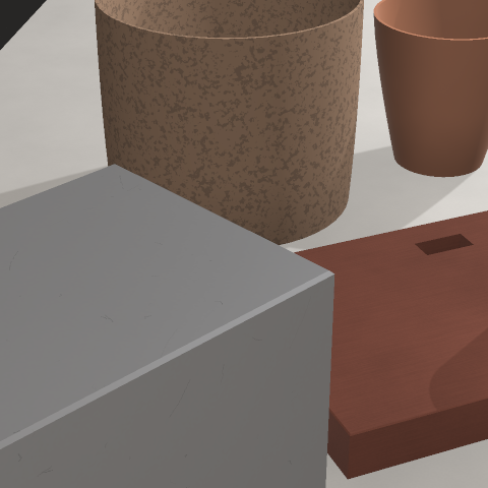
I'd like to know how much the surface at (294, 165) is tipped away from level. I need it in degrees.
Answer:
88
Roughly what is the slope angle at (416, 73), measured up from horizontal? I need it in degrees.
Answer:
81
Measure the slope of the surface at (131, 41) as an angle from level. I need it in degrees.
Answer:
90
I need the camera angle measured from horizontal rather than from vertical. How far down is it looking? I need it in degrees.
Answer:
29
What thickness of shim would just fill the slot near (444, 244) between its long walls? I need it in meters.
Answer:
0.011
